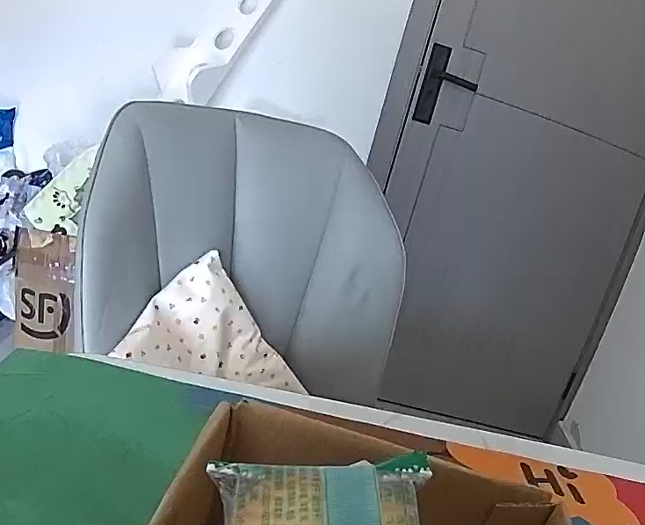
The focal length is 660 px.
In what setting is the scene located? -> The scene is an indoor room with white walls, viewed across a table with a colourful covering.
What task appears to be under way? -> Packing or unpacking a box
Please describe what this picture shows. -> The picture shows an open cardboard box containing a printed plastic packet on a colourful tabletop, with a grey chair holding a spotted cushion and a grey door behind it.
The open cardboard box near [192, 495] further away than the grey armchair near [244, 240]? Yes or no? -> no
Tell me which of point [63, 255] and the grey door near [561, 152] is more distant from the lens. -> the grey door near [561, 152]
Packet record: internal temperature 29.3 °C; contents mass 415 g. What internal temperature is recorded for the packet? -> 29.3 °C
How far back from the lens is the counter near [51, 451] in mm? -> 355 mm
